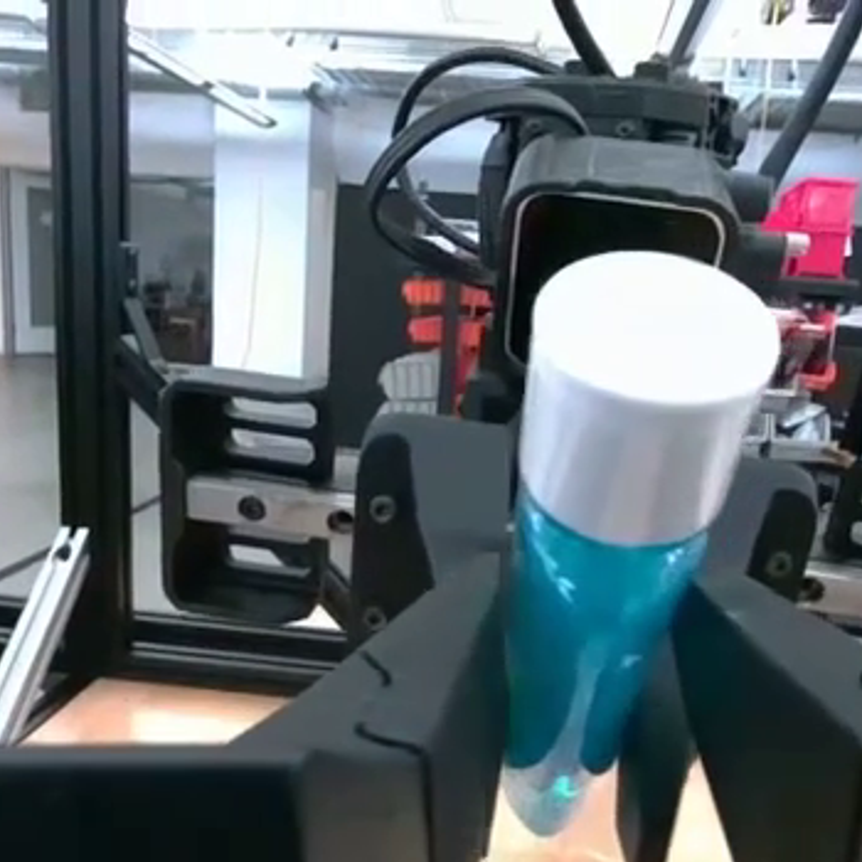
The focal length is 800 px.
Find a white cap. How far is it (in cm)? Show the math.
Pixel: (656, 333)
Opposite edges: (588, 536), (680, 258)
Size in pixels = sqrt((680 - 588)^2 + (536 - 258)^2) = 293 px
True size: about 2.7 cm
Depth = focal length * true size / size in pixels = 800 * 2.7 / 293 = 7.4 cm
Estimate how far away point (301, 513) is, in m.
0.175
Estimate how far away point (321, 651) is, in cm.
57.5
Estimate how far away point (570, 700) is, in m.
0.093
